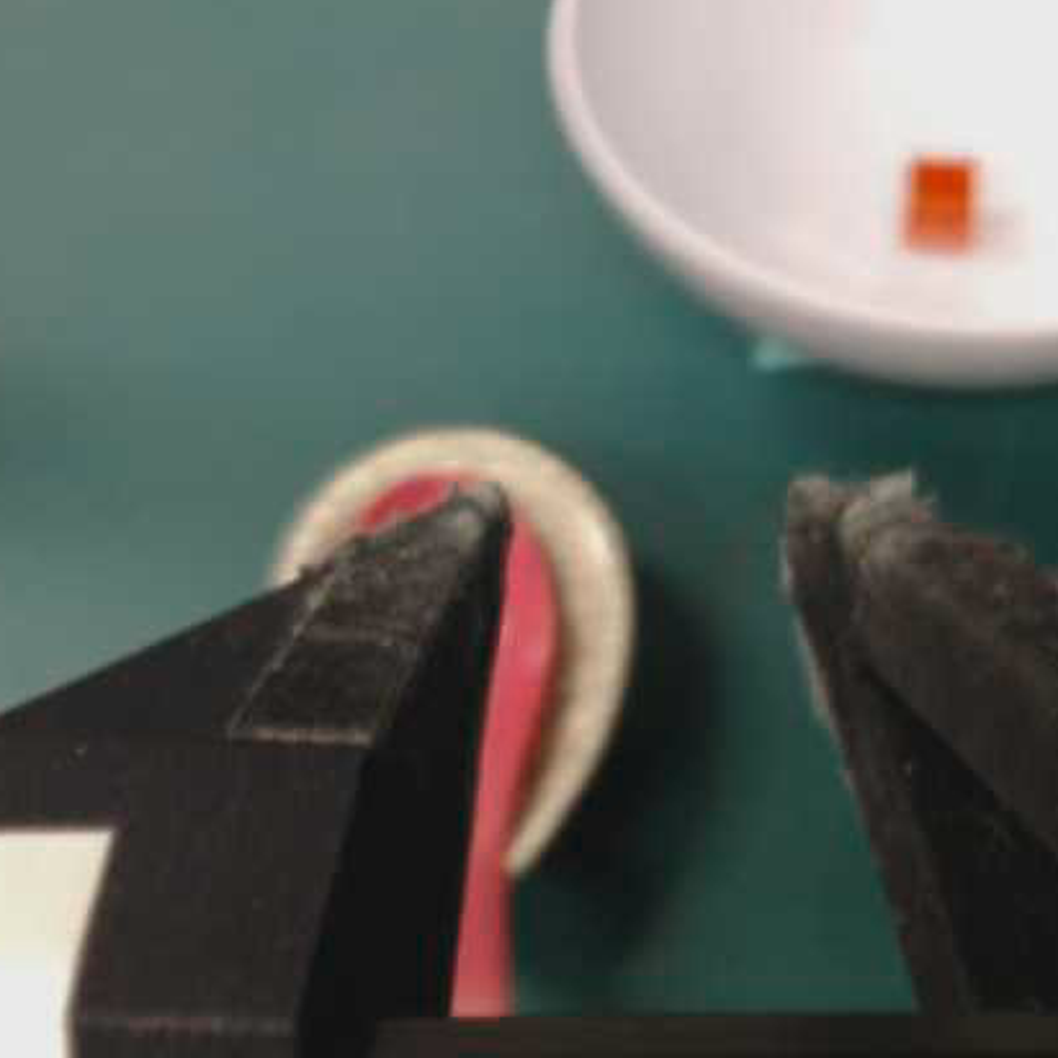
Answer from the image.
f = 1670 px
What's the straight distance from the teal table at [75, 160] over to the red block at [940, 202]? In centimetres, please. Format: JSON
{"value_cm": 20.4}
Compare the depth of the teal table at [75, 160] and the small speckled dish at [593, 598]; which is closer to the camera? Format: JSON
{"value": "small speckled dish"}
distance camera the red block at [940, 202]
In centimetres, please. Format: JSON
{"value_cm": 34.1}
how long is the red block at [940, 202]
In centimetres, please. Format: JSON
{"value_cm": 1.9}
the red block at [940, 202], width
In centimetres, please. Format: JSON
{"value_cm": 1.3}
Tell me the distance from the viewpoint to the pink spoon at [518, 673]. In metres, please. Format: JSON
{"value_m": 0.291}
